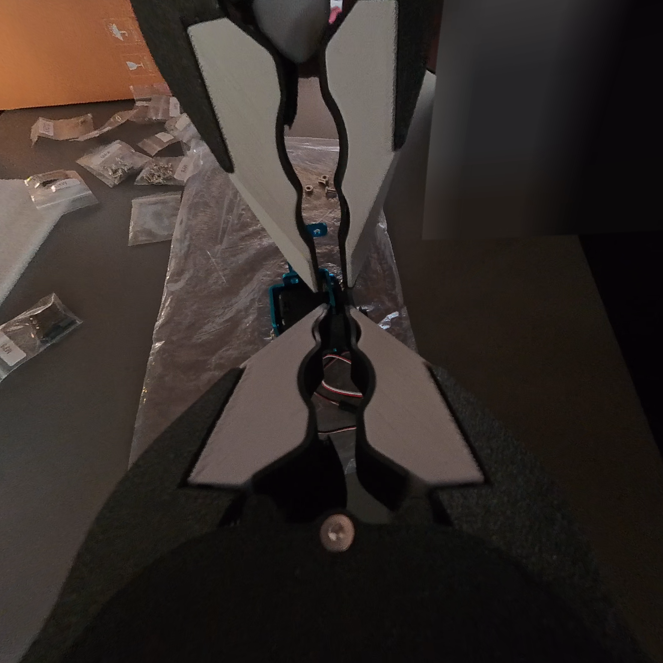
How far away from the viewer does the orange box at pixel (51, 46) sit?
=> 30.9 cm
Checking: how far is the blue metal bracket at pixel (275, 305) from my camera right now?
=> 16.5 cm
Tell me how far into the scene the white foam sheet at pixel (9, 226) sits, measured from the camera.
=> 25.9 cm
